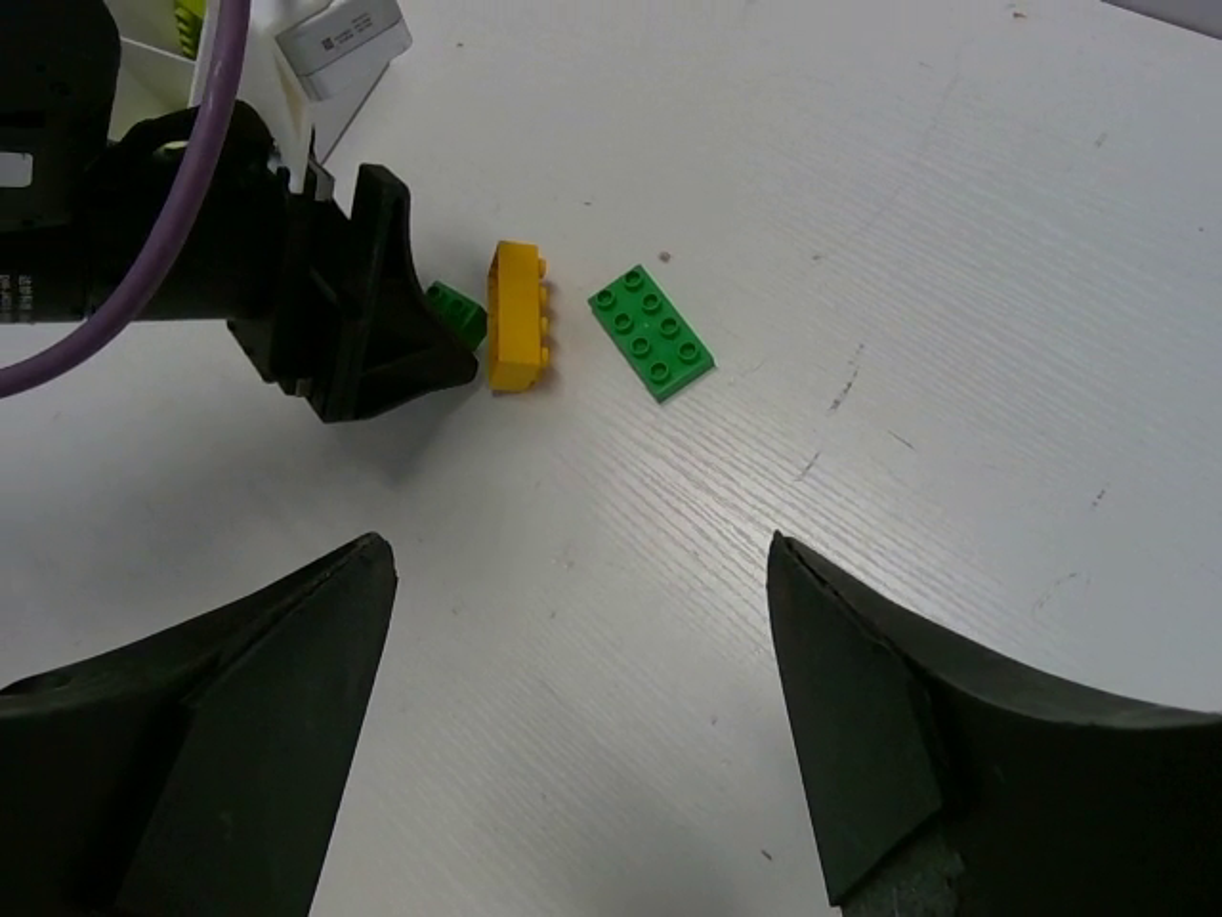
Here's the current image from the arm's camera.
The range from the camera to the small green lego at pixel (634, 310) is 0.35 metres.
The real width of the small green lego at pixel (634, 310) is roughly 0.03 metres.
